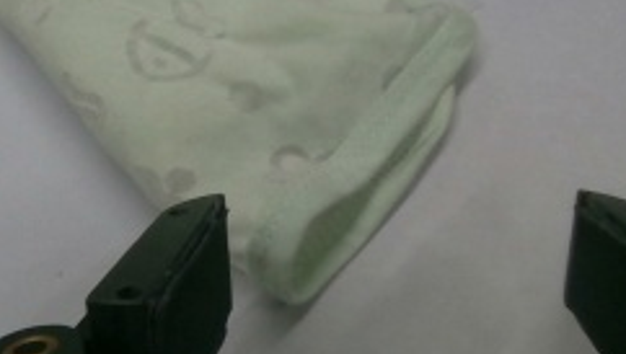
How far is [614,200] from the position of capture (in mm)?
88

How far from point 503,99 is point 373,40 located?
39 mm

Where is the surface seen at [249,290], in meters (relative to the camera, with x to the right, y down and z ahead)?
(-0.014, 0.026, 0.125)

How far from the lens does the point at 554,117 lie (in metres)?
0.149

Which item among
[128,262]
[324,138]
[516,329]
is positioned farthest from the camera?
[324,138]

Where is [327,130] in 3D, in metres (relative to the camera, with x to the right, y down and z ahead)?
(0.004, -0.011, 0.140)

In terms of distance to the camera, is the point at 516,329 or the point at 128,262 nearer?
the point at 128,262

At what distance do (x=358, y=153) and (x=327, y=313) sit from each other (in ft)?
0.125

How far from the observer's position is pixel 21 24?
15.7 cm

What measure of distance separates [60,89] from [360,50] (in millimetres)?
78

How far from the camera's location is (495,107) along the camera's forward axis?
15.2 centimetres

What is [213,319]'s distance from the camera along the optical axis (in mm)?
86

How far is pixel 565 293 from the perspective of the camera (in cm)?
11.4

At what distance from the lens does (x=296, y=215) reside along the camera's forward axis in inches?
4.67

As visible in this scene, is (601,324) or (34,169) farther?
(34,169)

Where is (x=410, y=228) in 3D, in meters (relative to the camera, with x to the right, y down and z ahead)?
(0.023, 0.012, 0.132)

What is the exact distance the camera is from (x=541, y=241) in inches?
5.07

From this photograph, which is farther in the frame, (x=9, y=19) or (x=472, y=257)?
(x=9, y=19)

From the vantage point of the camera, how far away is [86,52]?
14.7 centimetres

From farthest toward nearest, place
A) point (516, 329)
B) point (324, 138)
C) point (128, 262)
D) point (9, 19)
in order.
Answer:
point (9, 19), point (324, 138), point (516, 329), point (128, 262)

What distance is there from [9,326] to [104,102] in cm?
5.6

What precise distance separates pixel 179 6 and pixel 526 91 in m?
0.098

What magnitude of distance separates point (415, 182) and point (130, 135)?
70 millimetres
